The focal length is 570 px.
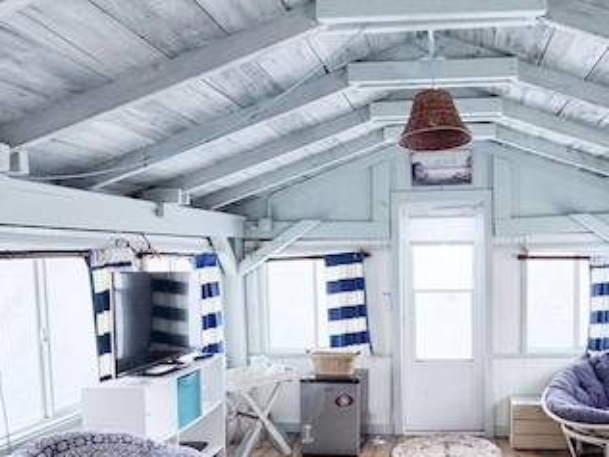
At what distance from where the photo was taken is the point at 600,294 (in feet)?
15.3

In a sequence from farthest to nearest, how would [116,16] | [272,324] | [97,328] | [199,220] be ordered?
[272,324], [199,220], [97,328], [116,16]

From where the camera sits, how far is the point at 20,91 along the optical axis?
2548mm

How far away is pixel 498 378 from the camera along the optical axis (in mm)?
5021

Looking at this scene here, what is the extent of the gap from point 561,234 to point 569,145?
35.1 inches

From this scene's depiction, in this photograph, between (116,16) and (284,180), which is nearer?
(116,16)

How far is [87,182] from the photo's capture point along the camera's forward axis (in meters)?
3.75

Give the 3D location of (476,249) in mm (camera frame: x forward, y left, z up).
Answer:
(5214, -1655, -201)

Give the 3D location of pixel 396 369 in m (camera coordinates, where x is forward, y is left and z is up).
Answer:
(5.31, -0.89, -1.36)

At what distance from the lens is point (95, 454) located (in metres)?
2.18

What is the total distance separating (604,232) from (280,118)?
2.99 m

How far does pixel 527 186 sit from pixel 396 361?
2080mm

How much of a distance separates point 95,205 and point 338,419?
2.52 m

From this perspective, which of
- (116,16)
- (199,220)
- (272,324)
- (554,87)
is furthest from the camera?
(272,324)

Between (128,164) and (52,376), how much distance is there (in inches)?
52.0

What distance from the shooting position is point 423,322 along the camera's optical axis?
534cm

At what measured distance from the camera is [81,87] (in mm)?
2647

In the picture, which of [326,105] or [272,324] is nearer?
[326,105]

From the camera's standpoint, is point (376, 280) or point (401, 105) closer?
point (401, 105)

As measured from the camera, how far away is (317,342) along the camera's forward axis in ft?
18.4

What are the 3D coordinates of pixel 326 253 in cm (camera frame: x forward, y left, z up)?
(548, -25, -25)

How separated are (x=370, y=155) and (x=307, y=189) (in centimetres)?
70

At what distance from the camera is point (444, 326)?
5.29 meters
